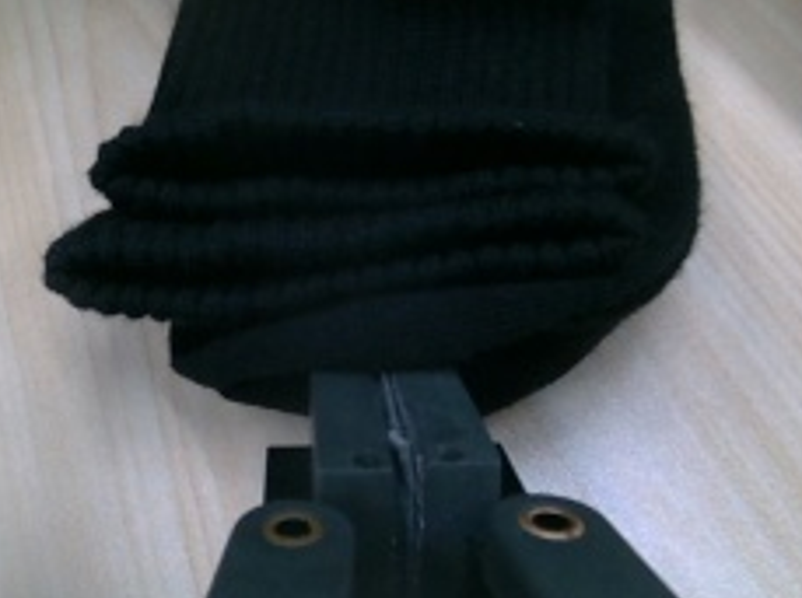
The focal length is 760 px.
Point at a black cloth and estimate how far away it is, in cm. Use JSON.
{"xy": [397, 187], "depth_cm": 9.3}
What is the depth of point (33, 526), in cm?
11.6
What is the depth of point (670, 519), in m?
0.11
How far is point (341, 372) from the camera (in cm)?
8.7
